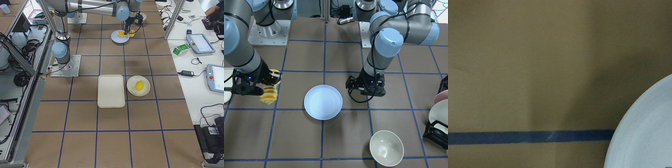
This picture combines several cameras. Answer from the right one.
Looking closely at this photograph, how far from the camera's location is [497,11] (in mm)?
230

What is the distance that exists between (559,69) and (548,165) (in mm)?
83

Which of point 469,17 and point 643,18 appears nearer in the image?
point 469,17

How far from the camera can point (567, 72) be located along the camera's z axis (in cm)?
24.3

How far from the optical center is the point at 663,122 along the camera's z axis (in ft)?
0.842

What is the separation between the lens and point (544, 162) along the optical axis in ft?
0.808

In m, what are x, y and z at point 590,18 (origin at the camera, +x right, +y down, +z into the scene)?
(0.026, -0.056, 0.242)

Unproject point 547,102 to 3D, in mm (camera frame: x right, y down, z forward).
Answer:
(-10, 16, 242)

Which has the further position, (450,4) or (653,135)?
(653,135)

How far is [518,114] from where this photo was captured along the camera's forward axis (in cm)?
24.0

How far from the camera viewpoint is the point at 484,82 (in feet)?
0.766

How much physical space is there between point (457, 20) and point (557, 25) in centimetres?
7.8

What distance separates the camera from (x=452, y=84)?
230mm

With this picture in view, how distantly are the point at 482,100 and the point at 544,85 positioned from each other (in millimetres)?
51

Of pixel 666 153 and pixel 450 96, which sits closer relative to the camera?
pixel 450 96

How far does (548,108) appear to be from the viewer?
24.3cm

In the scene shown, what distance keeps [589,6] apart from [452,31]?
0.113 meters

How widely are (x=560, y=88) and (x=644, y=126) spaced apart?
0.082 metres

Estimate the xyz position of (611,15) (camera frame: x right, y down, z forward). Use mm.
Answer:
(45, -59, 245)

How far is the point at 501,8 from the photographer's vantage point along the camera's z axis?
0.231 metres
